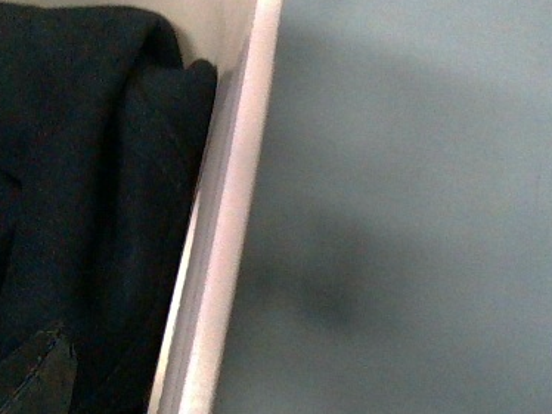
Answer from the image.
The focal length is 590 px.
Query: Does the camera see pixel column 349, row 377 from a shorter distance than pixel column 477, row 76?
Result: Yep.
Query: please estimate depth for pixel column 415, row 411
Result: 28.2 centimetres.
Query: How far from pixel column 483, row 89 is pixel column 518, row 271?
Result: 9.9 centimetres.
Query: Checking: how far is pixel column 323, row 206 from my camera right now?
Result: 29.5 centimetres.
Query: Find out if pixel column 470, row 79 is farther than 20 centimetres from the camera
Result: Yep.
Query: What's the 3D distance pixel column 323, row 206 to pixel column 415, row 411?
Result: 10.7 centimetres.
Query: I'd like to know the distance between pixel column 470, row 79 and pixel column 349, row 377.
Result: 17.2 centimetres.
Query: 80 centimetres — is pixel column 483, row 89 closer than that to the camera?
Result: Yep.
